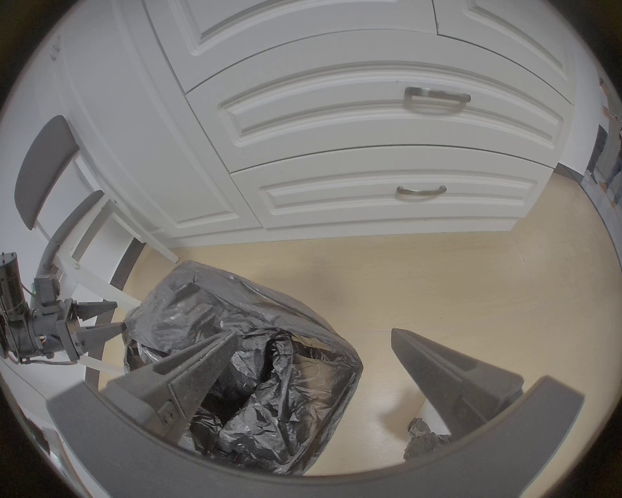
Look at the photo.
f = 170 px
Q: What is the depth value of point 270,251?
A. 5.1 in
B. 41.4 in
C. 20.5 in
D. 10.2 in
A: C.
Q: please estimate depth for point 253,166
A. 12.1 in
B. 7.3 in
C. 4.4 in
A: A.
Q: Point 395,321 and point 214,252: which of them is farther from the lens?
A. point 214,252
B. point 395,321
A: A.
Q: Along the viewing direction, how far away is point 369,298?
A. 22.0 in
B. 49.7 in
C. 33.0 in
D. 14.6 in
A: D.
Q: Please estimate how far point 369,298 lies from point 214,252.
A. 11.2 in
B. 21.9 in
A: B.
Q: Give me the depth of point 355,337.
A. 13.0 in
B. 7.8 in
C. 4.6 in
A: A.
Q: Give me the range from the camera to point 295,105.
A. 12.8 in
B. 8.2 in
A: B.
